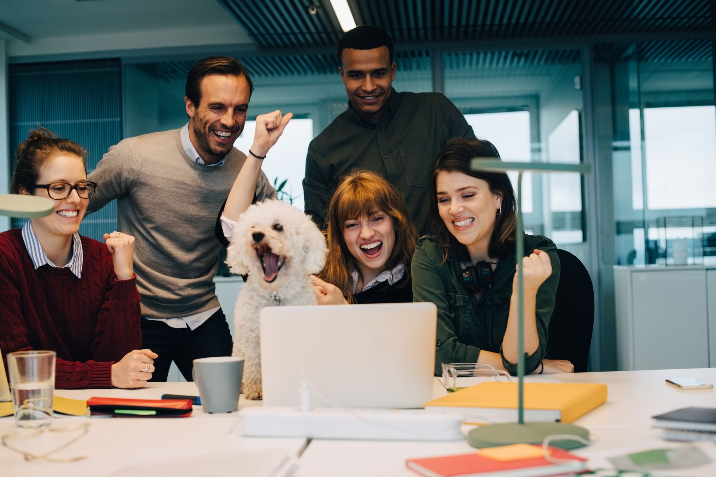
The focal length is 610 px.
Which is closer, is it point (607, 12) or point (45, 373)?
point (45, 373)

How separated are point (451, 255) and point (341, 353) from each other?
99 cm

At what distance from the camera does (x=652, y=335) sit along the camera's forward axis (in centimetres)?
430

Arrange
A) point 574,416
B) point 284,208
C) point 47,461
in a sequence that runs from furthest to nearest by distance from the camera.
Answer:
point 284,208, point 574,416, point 47,461

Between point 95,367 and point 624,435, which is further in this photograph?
point 95,367

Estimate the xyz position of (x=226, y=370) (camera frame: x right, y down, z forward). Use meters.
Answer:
(-0.29, 0.29, 1.32)

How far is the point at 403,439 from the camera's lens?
3.58 ft

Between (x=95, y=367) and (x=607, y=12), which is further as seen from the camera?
(x=607, y=12)

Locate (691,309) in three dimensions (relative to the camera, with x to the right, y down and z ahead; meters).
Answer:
(2.36, 0.50, 4.28)

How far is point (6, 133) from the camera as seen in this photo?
5.16m

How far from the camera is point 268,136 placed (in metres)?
2.04

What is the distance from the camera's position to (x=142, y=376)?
5.45ft

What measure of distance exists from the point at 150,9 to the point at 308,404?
4453 millimetres

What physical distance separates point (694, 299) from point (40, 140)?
13.8 feet

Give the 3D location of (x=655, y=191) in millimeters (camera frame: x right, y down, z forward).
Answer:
(2276, -361, 4641)

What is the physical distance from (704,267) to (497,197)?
9.75ft

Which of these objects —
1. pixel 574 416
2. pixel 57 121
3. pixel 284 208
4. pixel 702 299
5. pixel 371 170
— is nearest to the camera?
pixel 574 416

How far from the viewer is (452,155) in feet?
6.82

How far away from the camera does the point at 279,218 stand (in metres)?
1.62

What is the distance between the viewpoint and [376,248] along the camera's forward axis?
229 cm

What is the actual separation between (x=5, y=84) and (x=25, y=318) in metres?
4.22

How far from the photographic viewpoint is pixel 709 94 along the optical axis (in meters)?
4.68

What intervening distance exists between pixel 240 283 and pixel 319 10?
6.90 feet
